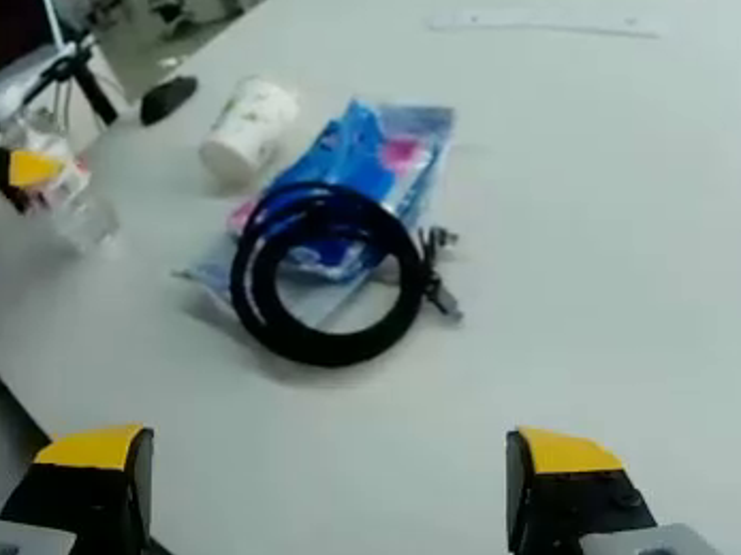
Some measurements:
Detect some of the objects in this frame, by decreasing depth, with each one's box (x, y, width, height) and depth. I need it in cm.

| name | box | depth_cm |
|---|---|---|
| black computer mouse | [139, 75, 60, 51] | 57.9 |
| white ruler | [427, 9, 233, 29] | 50.1 |
| white paper cup | [199, 77, 100, 109] | 37.4 |
| blue plastic package | [182, 100, 271, 222] | 32.3 |
| coiled black cable | [231, 181, 228, 186] | 27.1 |

